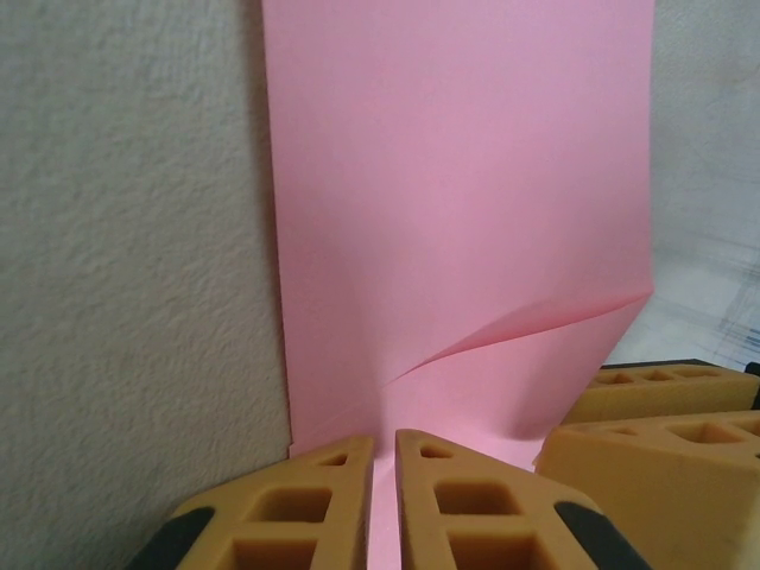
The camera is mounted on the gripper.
**In the wrist view, how should the gripper be shifted to sit in line with the paper seen at [464, 214]?**
right: 1.6 cm and up: 4.5 cm

**Depth of the paper seen at [464, 214] from the viewer?**
8.7 cm

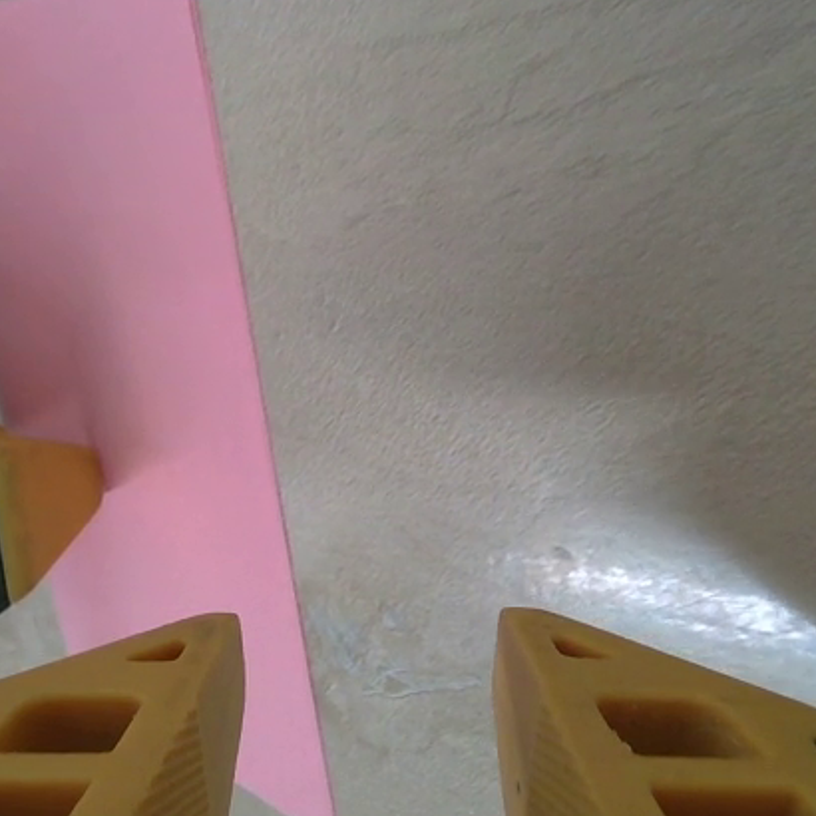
**In the wrist view, how should the gripper be shifted to sit in line with the paper seen at [102, 287]?**
left: 6.3 cm and up: 0.6 cm

**Depth of the paper seen at [102, 287] from the viewer?**
18.3 cm

